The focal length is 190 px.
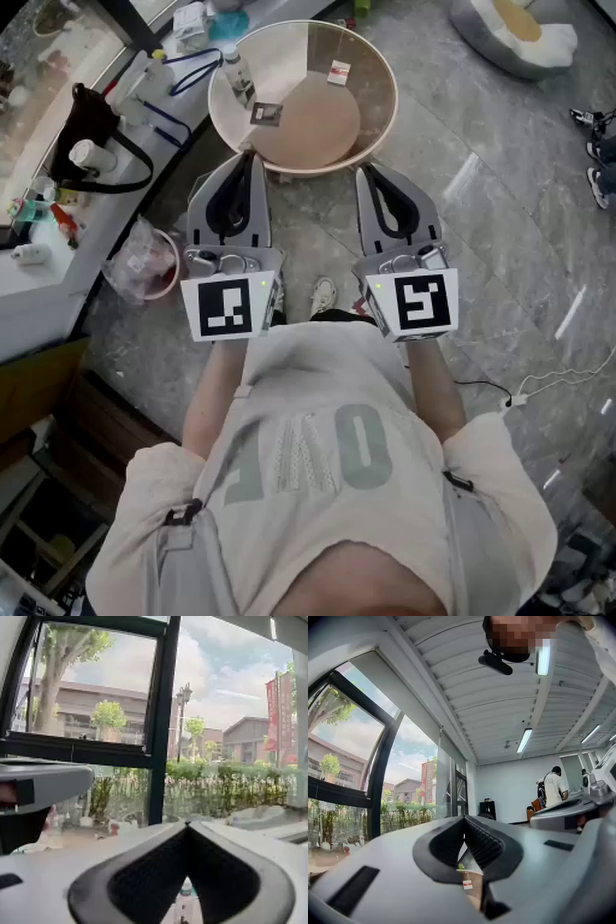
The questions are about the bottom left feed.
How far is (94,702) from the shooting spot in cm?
107.4

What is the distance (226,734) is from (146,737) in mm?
571

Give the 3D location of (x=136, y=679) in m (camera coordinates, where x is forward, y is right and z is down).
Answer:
(1.083, -0.122, -0.558)

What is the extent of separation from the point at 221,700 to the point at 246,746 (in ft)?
1.304

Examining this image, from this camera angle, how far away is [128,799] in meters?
1.244

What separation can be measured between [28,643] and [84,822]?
1.168 m

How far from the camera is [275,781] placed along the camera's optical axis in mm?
1387

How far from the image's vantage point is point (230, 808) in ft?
4.379

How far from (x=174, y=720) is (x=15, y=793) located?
3.528ft

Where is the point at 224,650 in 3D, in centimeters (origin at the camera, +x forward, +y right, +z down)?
(108.9, 49.1, -84.4)

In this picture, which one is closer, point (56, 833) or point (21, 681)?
point (21, 681)

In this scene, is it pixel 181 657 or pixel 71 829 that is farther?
pixel 71 829

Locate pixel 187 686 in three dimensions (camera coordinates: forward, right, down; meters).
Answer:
(1.094, 0.206, -0.528)

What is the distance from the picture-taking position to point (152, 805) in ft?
3.419

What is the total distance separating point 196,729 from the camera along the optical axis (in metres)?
1.163

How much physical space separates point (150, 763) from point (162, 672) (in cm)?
53.1

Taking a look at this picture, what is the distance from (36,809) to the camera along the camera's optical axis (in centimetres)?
13.9

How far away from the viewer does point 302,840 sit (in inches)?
52.75

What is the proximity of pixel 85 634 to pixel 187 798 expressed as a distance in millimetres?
1270

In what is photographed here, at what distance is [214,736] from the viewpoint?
120.0cm

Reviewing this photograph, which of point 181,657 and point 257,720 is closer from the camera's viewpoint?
point 181,657
